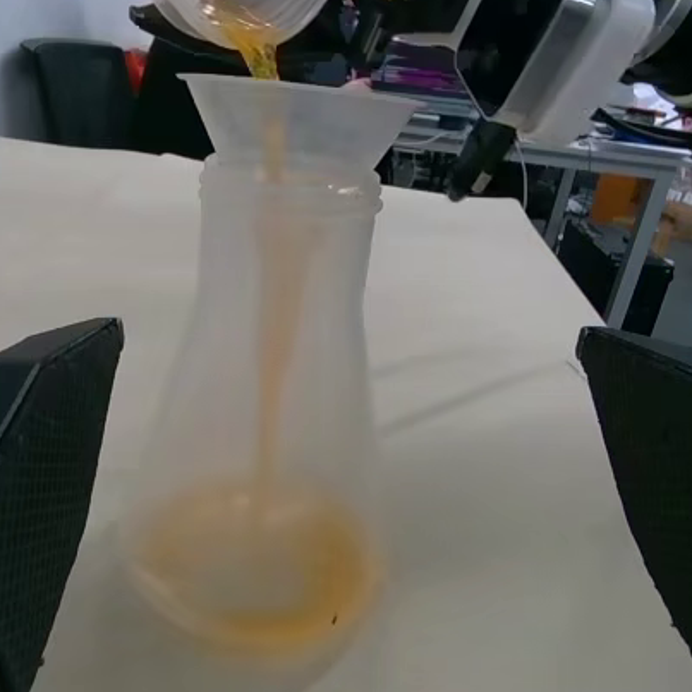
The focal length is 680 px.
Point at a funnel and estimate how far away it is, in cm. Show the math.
Location: (340, 129)
Edge pixels: (291, 174), (301, 85)
Span in the image = sqrt((301 - 291)^2 + (174 - 85)^2) = 90 px
Physical span: about 2.0 cm
Depth = focal length * physical span / span in the image = 680 * 2.0 / 90 = 15.1 cm
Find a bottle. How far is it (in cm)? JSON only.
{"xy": [229, 558], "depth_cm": 22.4}
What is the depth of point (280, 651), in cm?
19.6
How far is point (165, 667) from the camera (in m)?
0.187
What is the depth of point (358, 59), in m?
0.200
